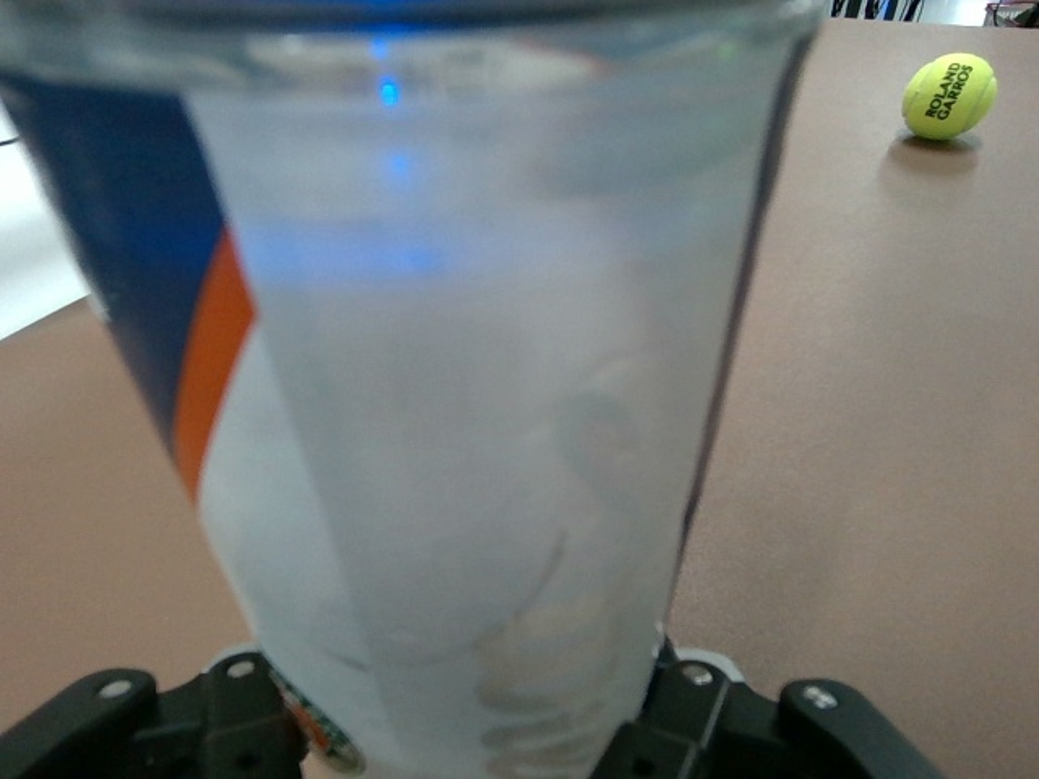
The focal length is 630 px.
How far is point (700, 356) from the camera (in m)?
0.110
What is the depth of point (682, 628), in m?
0.224
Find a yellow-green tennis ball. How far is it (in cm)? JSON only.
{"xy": [950, 93], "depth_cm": 52.3}
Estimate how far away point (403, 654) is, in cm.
6.1
